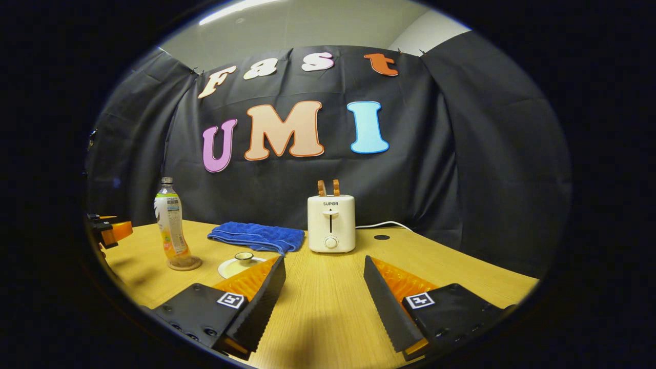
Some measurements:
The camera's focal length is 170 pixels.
Pixel (342, 164) nearer to the lens than the toaster seen at (331, 223)?
[A] Yes
[B] No
[B]
The blue towel seen at (256, 237) nearer to the lens than pixel (226, 90)?
[A] Yes
[B] No
[A]
Estimate how far pixel (260, 103) lies from pixel (209, 95) in the physical scene.
[A] 0.525 m
[B] 0.795 m
[A]
the depth at pixel (260, 103)?
[A] 1.033 m
[B] 0.322 m
[C] 0.701 m
[D] 0.475 m
[C]
Camera distance of pixel (200, 202)?
[A] 0.430 m
[B] 0.747 m
[B]
